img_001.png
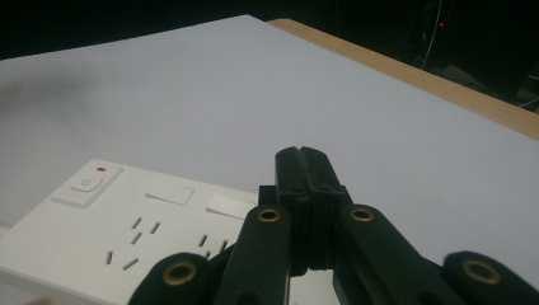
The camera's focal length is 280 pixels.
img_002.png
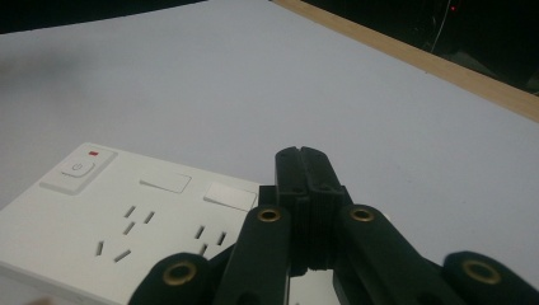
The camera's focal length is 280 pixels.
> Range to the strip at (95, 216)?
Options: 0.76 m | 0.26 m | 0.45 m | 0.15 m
0.15 m
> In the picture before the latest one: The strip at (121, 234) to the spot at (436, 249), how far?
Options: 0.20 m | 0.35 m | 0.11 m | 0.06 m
0.20 m
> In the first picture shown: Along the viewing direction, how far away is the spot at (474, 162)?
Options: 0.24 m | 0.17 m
0.24 m
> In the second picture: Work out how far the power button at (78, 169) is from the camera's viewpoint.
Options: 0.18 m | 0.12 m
0.18 m
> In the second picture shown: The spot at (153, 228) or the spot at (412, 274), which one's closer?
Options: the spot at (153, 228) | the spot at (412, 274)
the spot at (412, 274)
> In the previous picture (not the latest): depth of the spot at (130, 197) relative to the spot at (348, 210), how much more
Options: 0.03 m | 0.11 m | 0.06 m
0.11 m
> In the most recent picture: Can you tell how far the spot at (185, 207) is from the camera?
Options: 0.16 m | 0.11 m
0.16 m
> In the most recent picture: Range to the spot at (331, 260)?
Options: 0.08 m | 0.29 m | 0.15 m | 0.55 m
0.08 m
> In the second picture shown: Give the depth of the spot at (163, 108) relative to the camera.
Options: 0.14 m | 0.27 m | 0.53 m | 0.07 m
0.27 m
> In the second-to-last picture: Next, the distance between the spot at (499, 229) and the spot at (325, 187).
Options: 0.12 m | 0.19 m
0.19 m
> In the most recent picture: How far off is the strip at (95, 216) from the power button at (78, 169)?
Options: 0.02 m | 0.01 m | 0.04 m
0.04 m
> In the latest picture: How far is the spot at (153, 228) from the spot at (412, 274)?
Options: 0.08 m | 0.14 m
0.14 m
